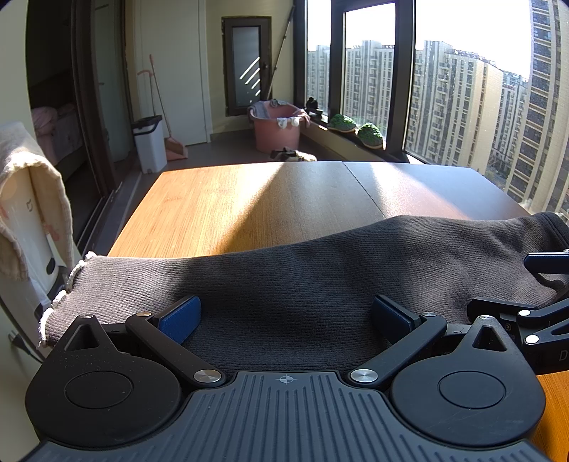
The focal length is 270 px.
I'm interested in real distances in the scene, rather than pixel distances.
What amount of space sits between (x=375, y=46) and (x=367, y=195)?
57.42 inches

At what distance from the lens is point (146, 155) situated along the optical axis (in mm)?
1638

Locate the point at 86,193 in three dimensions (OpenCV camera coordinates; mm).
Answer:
(-1328, -276, 1387)

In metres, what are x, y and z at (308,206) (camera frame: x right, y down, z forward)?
(0.022, -0.029, 0.263)

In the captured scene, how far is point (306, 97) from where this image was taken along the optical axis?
7.337ft

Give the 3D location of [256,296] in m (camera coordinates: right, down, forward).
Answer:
(-0.017, 0.034, 0.147)

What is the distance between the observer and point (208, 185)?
0.302 m

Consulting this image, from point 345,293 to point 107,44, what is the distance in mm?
2430

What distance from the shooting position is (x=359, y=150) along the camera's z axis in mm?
1482

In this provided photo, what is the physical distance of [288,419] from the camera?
0.158ft

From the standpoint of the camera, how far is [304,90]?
2.208m

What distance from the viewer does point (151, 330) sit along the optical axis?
78 mm

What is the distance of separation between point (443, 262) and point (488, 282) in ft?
0.137

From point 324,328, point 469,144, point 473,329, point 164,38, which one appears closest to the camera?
point 473,329

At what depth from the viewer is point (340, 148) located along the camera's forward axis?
167.7 centimetres

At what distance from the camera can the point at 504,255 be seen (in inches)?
6.77

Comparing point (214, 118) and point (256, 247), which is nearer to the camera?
point (256, 247)

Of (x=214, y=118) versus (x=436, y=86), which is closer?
(x=436, y=86)

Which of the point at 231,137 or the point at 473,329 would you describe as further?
the point at 231,137

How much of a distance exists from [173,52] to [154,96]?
1.378 feet

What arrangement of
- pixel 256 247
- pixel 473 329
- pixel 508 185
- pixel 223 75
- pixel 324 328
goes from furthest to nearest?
pixel 223 75 → pixel 508 185 → pixel 256 247 → pixel 324 328 → pixel 473 329

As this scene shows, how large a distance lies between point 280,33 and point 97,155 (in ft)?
6.138

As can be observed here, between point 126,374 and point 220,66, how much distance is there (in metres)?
2.520
